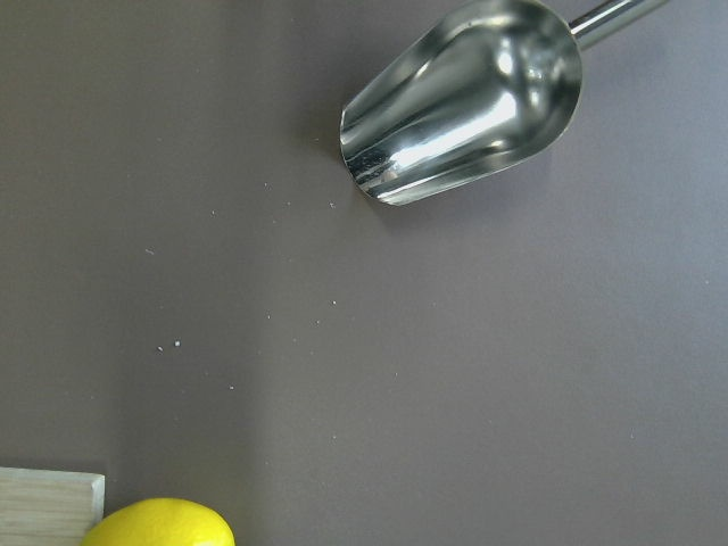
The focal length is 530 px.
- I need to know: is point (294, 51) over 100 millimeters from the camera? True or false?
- True
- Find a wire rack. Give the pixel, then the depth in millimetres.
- Not in the image
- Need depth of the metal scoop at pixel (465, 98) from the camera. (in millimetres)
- 314 millimeters
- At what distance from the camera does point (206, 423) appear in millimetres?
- 337 millimeters
